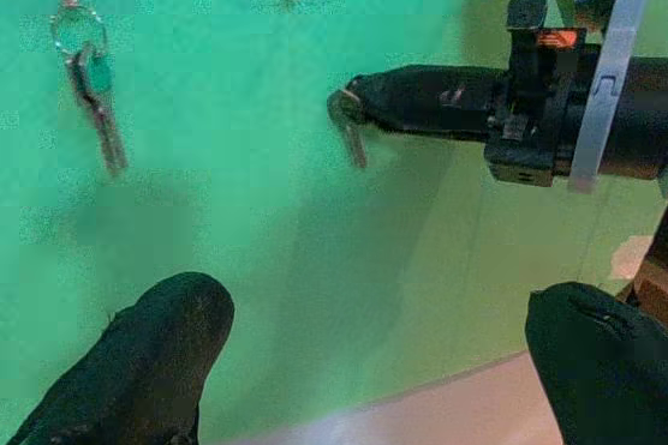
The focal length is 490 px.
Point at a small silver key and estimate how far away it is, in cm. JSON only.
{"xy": [88, 66], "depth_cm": 18.6}
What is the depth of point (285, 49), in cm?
22.8
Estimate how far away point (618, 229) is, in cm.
40.9
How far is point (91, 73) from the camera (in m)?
0.189
